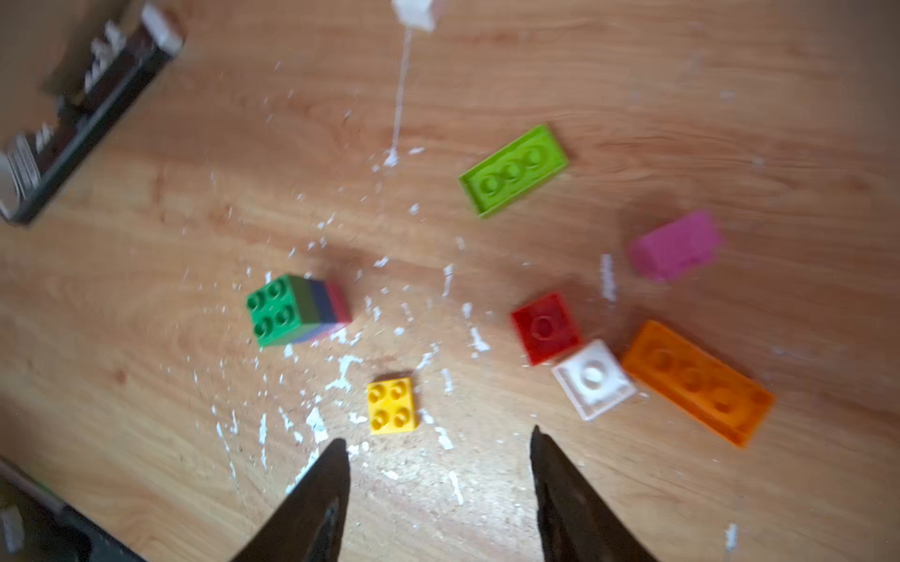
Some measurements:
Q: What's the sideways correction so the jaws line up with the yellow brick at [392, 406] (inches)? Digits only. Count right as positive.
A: -1.3
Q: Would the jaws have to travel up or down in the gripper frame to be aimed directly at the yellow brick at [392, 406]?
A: down
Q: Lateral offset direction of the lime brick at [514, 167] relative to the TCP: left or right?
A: right
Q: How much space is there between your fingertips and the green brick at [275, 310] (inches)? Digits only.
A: 5.5
